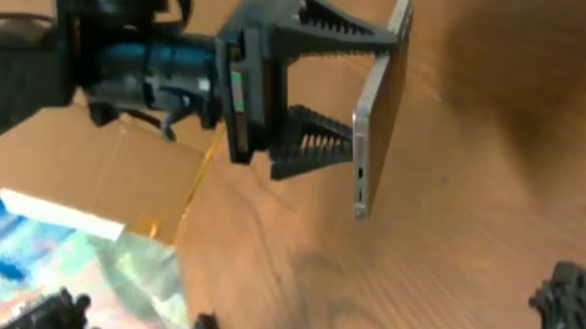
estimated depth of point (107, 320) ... 104 cm.
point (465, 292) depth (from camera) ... 32 cm.
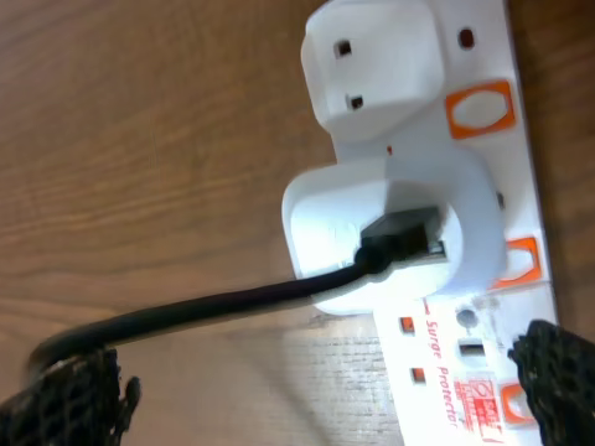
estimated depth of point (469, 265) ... 11 cm.
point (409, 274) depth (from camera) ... 12 cm.
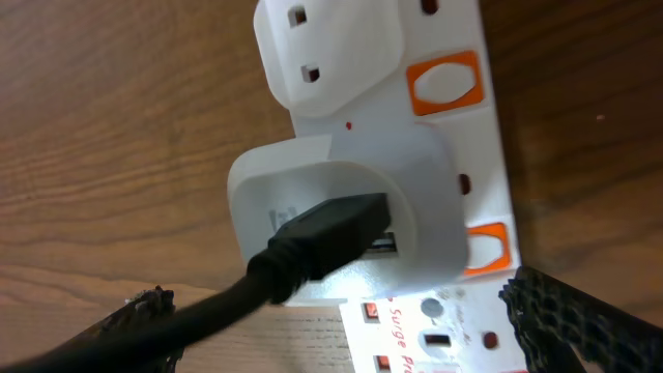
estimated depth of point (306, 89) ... 11 cm.
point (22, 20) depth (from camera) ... 20 cm.
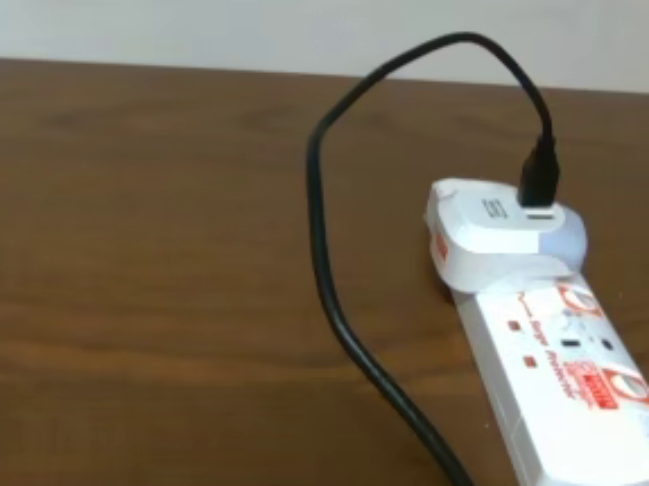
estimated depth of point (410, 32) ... 60 cm.
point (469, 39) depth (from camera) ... 60 cm.
